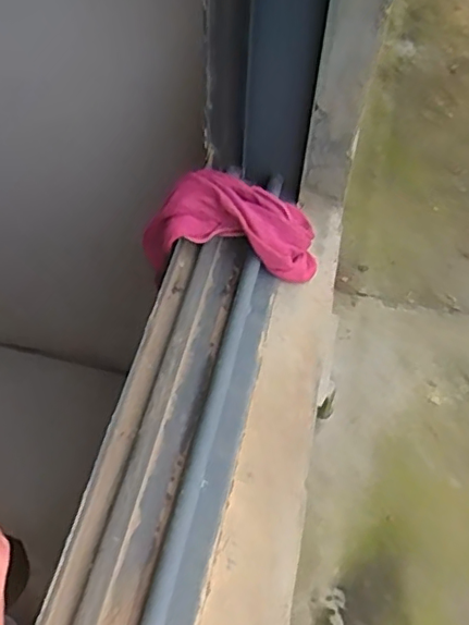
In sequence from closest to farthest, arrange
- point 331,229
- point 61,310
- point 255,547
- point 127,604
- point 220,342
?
1. point 127,604
2. point 255,547
3. point 220,342
4. point 331,229
5. point 61,310

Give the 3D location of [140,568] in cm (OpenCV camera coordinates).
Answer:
(-5.9, 16.1, 40.1)

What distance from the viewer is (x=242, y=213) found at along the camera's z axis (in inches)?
20.10

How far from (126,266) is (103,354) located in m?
0.251

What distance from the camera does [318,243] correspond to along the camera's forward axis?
0.581 m

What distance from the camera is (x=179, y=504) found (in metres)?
0.412

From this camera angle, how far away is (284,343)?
52.2cm

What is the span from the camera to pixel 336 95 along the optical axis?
1.655 ft

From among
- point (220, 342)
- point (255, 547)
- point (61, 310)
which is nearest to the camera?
point (255, 547)

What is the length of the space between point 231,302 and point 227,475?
142mm

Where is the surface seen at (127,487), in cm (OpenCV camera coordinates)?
(-6.9, 11.3, 41.2)

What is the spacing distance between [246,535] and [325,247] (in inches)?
10.51

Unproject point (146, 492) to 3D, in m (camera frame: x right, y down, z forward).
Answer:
(-0.060, 0.122, 0.429)

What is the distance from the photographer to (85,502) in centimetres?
39.8

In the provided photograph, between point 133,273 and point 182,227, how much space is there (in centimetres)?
58.2

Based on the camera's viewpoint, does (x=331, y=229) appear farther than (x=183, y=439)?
Yes

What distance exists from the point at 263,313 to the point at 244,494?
0.147m

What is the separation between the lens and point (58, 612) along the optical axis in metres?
0.383

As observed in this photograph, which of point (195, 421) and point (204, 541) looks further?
point (195, 421)

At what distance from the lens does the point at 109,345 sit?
1.232 metres

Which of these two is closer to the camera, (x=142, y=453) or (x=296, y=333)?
(x=142, y=453)

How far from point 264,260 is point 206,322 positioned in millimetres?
72

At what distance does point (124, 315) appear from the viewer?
3.811ft
